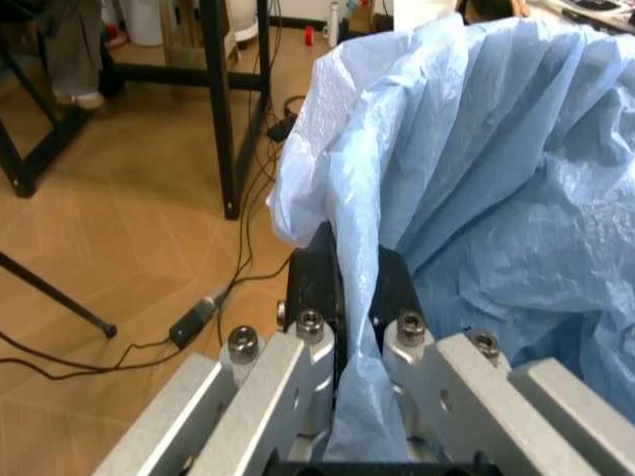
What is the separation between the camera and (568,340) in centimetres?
16.4

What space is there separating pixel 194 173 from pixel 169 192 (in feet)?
0.453

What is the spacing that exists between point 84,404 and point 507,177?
1101 mm

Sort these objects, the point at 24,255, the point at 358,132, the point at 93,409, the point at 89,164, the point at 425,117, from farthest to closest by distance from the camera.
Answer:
the point at 89,164 → the point at 24,255 → the point at 93,409 → the point at 425,117 → the point at 358,132

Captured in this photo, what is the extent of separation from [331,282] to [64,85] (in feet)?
6.409

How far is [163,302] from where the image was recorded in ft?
3.609

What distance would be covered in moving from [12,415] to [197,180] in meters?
0.862

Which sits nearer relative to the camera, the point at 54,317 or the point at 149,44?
the point at 54,317

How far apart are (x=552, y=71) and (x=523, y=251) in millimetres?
63

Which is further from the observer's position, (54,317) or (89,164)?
(89,164)

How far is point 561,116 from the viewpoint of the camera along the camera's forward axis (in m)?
0.153

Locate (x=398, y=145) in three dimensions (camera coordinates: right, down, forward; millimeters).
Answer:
(33, -28, 133)

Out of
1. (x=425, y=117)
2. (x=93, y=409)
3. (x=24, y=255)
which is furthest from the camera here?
(x=24, y=255)

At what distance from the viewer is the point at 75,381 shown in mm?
931

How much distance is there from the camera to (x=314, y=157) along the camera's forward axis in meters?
0.136

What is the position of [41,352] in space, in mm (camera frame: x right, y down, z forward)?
(-811, 253, 955)

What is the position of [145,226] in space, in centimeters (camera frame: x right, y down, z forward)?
(-67.8, -3.3, 129.8)

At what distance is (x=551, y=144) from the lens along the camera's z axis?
0.158 m

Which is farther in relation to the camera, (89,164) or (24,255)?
(89,164)

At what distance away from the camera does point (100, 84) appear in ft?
5.826

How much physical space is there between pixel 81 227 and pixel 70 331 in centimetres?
38.7

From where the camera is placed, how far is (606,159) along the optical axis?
0.147 m

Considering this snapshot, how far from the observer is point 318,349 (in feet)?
0.287
